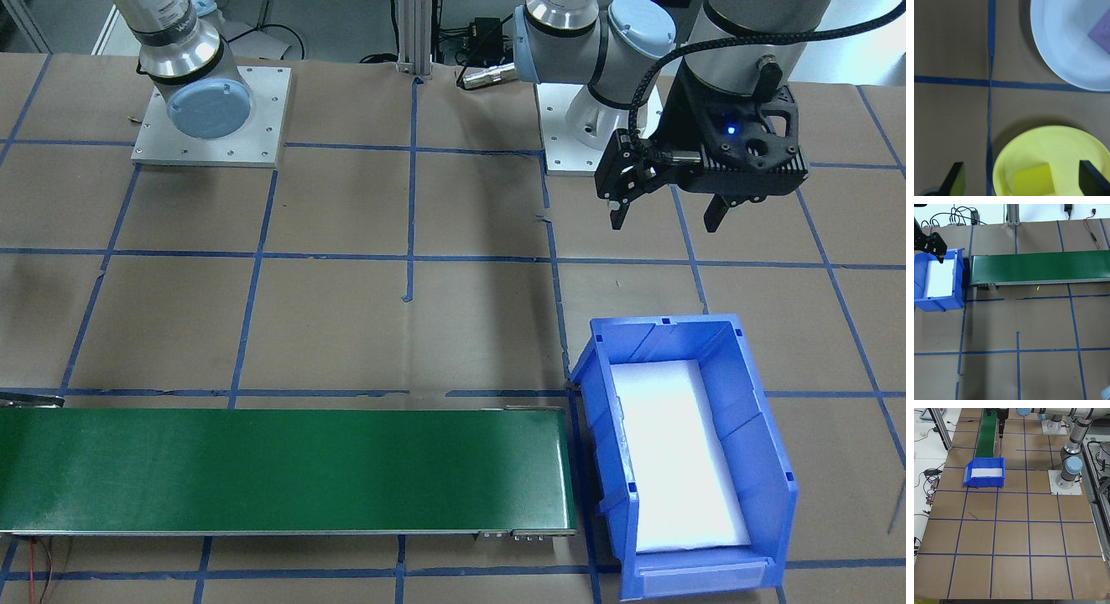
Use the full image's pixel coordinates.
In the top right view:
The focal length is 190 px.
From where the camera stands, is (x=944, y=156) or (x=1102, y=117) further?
(x=944, y=156)

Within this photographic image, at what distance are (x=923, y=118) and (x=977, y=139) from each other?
93mm

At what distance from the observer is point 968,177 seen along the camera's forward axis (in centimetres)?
32.3

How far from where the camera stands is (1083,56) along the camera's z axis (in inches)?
9.84

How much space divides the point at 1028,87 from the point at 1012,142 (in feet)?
0.287

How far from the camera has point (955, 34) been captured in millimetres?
252

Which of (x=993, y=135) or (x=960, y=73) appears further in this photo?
(x=993, y=135)

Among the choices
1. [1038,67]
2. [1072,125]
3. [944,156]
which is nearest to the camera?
[1038,67]

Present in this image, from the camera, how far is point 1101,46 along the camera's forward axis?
0.241 m

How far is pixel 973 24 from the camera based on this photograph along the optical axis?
0.813 feet

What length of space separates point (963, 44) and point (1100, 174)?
21.8 centimetres

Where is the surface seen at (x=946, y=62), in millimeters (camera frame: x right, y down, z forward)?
(-94, -51, 268)

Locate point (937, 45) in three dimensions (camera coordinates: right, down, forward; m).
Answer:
(-0.104, -0.073, 0.261)

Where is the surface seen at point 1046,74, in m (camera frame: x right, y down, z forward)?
(0.049, -0.033, 0.265)

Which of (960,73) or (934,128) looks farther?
(934,128)

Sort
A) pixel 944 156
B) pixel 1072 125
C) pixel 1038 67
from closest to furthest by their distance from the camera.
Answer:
pixel 1038 67, pixel 1072 125, pixel 944 156

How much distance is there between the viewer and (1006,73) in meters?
0.265

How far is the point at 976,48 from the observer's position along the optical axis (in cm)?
25.7

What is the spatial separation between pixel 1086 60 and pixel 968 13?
0.166 meters

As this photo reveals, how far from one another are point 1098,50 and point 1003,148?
191 millimetres

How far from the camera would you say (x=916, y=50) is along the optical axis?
10.47 inches

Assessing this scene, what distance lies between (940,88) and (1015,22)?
0.141m

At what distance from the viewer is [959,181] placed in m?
0.130
